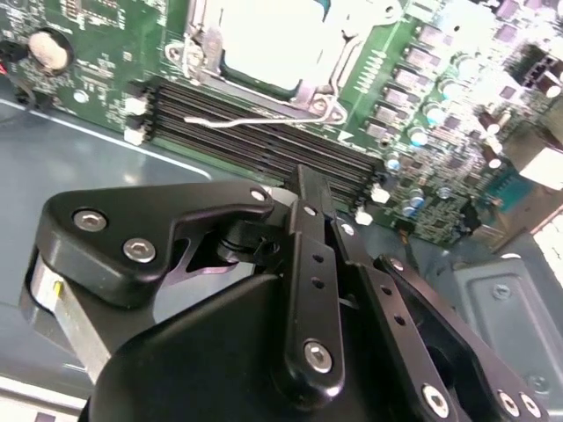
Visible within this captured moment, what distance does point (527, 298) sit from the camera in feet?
0.547

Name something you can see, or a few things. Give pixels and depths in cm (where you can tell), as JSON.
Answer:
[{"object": "thin wire lever", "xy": [256, 119]}, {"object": "cpu", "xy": [274, 40], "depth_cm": 16.8}]

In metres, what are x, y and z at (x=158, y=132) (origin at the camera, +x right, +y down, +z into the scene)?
(-0.075, -0.047, 0.216)

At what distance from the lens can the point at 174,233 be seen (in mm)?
84

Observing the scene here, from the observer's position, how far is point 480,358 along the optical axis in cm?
9.0

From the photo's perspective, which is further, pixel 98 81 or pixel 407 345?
pixel 98 81

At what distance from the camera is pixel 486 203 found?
21.5cm

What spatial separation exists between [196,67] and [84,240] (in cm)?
14.2

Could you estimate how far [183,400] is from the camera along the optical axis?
0.055 meters

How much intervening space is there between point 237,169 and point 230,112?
4.0 cm

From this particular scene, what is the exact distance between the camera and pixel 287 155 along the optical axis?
21.8 cm

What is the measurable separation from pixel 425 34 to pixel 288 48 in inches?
2.52

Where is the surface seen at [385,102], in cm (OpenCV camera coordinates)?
(5.7, -5.7, 18.7)

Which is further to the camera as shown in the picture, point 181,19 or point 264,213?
point 181,19

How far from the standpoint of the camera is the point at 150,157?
22.0 centimetres

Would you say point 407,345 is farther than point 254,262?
No

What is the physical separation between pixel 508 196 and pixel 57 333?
0.228 m

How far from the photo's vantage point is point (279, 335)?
0.070m
